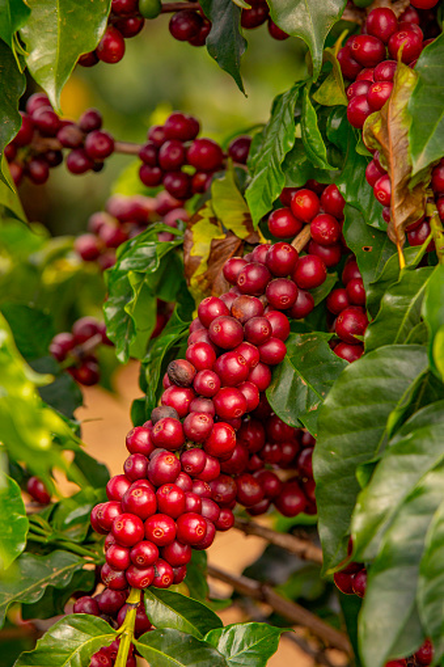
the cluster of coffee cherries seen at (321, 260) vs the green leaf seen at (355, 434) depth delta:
62mm.
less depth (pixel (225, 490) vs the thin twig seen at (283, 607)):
Pixel (225, 490).
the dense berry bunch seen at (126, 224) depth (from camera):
635mm.
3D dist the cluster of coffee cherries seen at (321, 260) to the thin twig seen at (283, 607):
226mm.
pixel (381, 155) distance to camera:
414mm.
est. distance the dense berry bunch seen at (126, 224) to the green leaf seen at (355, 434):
288mm.
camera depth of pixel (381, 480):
365mm.
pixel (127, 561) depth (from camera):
405mm.
